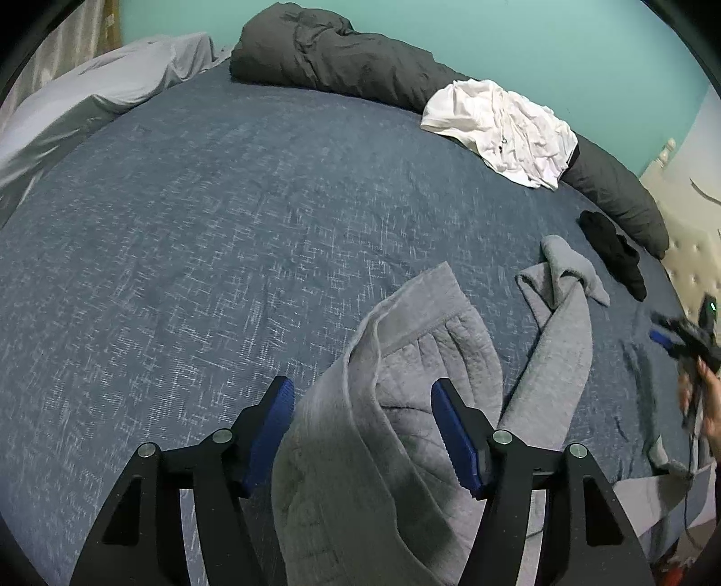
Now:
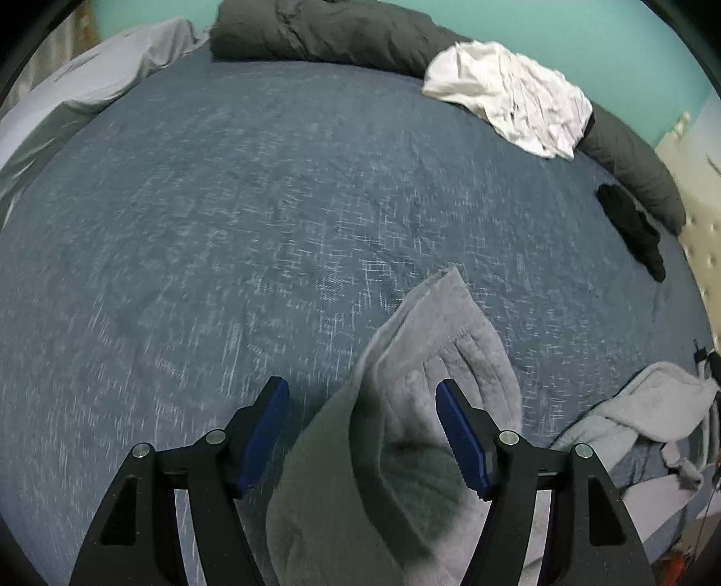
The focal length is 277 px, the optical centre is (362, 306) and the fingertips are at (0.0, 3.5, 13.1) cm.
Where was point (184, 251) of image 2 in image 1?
[212, 240]
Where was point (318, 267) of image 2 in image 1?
[329, 263]
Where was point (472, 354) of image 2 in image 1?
[459, 334]
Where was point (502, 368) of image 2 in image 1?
[486, 347]
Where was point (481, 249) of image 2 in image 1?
[466, 260]
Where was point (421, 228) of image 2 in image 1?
[415, 240]
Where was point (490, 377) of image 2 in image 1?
[475, 355]
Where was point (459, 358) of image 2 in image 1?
[448, 338]
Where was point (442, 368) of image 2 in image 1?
[434, 345]
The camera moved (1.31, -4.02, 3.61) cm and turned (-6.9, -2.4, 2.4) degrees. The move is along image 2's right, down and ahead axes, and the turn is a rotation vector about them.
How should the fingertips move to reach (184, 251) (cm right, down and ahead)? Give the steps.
In image 1: (212, 240)
Lens distortion: noticeable, but triangulation still works here
Corrected for the turn = (212, 240) rotated by (6.9, 2.4, -2.4) degrees = (218, 212)
Parallax in y = 212 - 251 = -39 px
Pixels from centre = 212 - 306 = -94 px
Depth = (focal length × move down - pixels from centre × move ahead) / parallax = (277 × (-4.02) - (-94) × 3.61) / (-39) = (-1113.54 - (-339.34)) / (-39) = -774.2 / (-39) = 19.9 cm
Right of the camera ≈ -15.3 cm
Down from the camera ≈ -4.7 cm
Offset = (right, down, depth) - fingertips = (-15.3, -4.7, 19.9) - (0.0, 3.5, 13.1) = (-15.3, -8.2, 6.8) cm
Would the fingertips close on that exact spot? no
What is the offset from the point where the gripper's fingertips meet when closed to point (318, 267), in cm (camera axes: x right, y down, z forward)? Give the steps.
In image 1: (329, 263)
Lens distortion: small
Corrected for the turn = (329, 263) rotated by (6.9, 2.4, -2.4) degrees = (338, 230)
Parallax in y = 230 - 267 = -37 px
Pixels from centre = 230 - 306 = -76 px
Depth = (focal length × move down - pixels from centre × move ahead) / parallax = (277 × (-4.02) - (-76) × 3.61) / (-37) = (-1113.54 - (-274.36)) / (-37) = -839.18 / (-37) = 22.7 cm
Right of the camera = (x - centre x) × depth / focal length = (318 - 362) × 22.7 / 277 = -3.6 cm
Down from the camera = (y - centre y) × depth / focal length = (267 - 306) × 22.7 / 277 = -3.2 cm
Offset = (right, down, depth) - fingertips = (-3.6, -3.2, 22.7) - (0.0, 3.5, 13.1) = (-3.6, -6.7, 9.6) cm
Would the fingertips close on that exact spot? no
